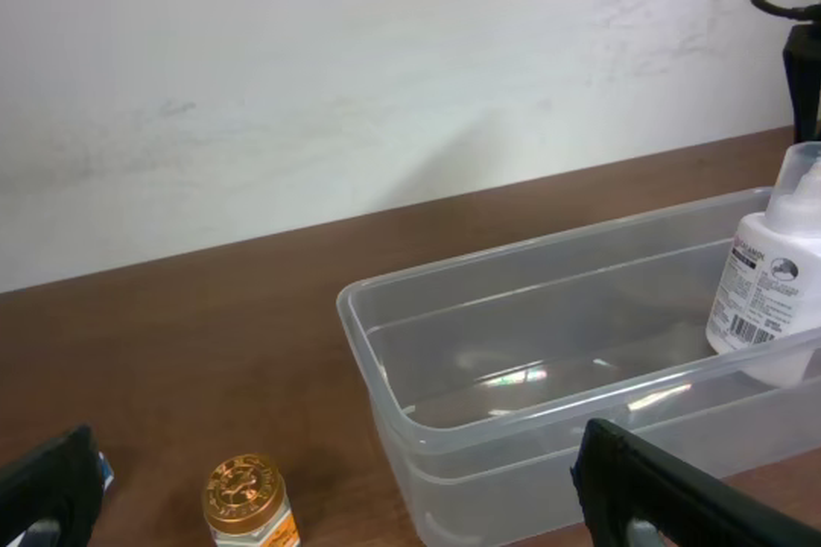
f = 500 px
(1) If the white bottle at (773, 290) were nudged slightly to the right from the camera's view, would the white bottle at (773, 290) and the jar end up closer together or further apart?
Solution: Further apart
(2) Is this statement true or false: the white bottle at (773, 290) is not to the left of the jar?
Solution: True
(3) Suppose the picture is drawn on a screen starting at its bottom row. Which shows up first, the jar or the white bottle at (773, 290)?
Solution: The jar
